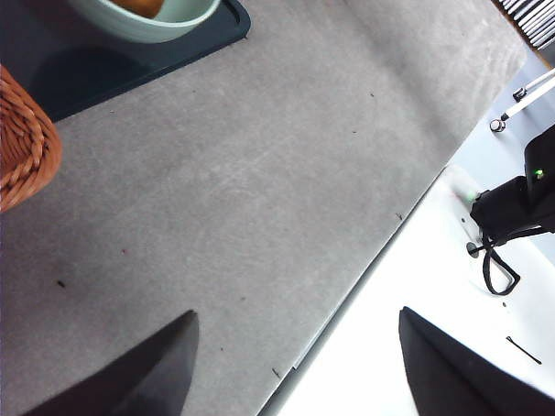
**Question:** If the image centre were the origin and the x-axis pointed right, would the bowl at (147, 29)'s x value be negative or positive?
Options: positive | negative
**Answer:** negative

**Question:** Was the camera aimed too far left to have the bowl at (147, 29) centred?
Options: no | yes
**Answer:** no

